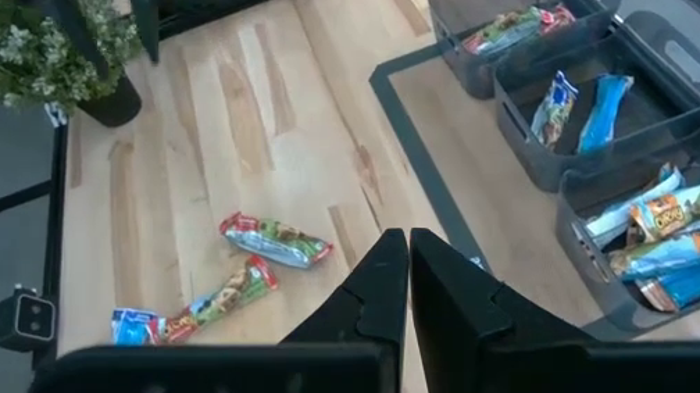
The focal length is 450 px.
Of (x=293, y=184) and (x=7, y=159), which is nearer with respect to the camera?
(x=293, y=184)

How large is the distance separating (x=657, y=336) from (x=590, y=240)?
0.362ft

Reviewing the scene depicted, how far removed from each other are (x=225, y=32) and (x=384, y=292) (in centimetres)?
72.2

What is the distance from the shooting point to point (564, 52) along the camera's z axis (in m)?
0.494

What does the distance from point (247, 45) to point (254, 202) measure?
281mm

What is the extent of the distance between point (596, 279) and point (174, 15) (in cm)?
69.8

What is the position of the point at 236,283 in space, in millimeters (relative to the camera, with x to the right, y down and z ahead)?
(-113, 87, 466)

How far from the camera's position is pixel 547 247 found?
1.444 feet

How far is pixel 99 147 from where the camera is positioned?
0.635m

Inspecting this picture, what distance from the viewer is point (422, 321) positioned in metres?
0.092

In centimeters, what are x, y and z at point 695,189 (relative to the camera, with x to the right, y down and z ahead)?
(31.6, -0.6, 39.5)

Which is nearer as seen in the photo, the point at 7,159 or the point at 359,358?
the point at 359,358

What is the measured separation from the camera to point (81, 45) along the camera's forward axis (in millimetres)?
287

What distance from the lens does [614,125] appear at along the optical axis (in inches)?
18.68

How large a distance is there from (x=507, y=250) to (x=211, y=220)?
331 millimetres

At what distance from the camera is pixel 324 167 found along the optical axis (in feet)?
1.780

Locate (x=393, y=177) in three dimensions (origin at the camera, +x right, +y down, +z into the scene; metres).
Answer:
(0.050, -0.023, 0.516)

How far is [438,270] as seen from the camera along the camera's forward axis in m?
0.082

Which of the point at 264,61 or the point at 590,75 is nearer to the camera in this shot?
the point at 590,75

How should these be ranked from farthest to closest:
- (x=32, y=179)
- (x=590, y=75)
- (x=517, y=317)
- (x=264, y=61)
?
1. (x=32, y=179)
2. (x=264, y=61)
3. (x=590, y=75)
4. (x=517, y=317)

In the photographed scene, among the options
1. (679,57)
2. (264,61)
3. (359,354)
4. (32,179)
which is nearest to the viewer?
(359,354)

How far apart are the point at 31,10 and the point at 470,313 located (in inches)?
22.88

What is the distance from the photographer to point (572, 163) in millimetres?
399
